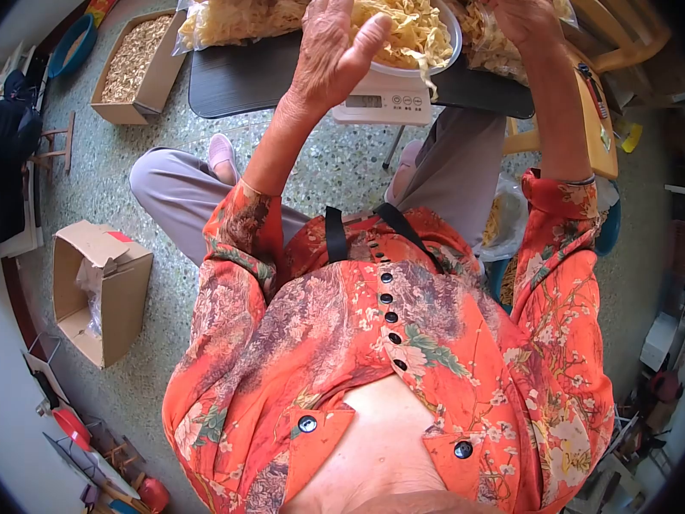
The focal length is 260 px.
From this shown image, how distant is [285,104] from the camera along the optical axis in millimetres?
216

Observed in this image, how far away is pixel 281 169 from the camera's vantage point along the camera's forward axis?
257 millimetres

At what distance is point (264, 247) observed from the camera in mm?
327

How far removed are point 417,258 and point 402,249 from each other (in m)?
0.03

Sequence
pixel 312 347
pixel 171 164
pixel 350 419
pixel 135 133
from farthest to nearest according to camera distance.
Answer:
pixel 135 133 → pixel 171 164 → pixel 312 347 → pixel 350 419

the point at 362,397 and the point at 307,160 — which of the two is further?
the point at 307,160

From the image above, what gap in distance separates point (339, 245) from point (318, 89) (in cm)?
24.7

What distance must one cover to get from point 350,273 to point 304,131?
15.9 cm

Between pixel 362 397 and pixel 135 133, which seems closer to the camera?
pixel 362 397

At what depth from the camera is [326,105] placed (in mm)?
205

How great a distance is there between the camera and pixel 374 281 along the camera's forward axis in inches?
10.76

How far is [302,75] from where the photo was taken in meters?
0.19

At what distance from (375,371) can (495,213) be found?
2.802 ft

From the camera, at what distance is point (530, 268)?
0.26 metres

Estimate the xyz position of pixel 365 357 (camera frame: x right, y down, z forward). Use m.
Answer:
(0.019, 0.081, 0.202)

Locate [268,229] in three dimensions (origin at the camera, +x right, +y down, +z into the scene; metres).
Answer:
(-0.090, -0.033, 0.312)

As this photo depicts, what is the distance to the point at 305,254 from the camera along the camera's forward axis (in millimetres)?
416

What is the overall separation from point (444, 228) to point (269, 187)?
0.30 metres

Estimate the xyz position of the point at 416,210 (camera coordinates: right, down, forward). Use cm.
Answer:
(13.1, -8.1, 44.7)

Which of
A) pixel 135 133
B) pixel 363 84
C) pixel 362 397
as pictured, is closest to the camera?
pixel 362 397

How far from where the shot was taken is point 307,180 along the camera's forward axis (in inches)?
32.53

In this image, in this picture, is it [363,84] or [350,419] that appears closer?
[350,419]

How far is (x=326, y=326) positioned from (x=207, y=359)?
0.12m
